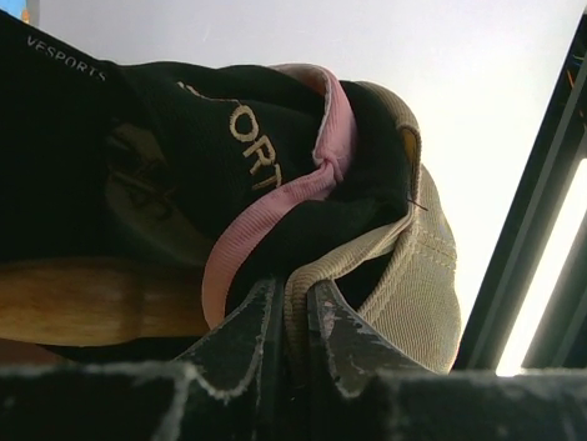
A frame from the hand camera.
Depth of point (384, 341) from the viewer? (in inches) Use a full sentence.

Along the camera's viewing axis, point (384, 341) is 3.5 inches out.

Report the depth value at point (412, 19). (in inches) Use a full sentence.

The estimated depth of point (412, 19) from the camera is 32.8 inches.

In the actual world, point (491, 148) is how far from point (497, 359)? (in inches) Use a full sentence.

Between point (491, 148) and point (497, 359), the distance is 79.0 inches.

Is the camera more than 60 inches away from point (38, 6)?

No.

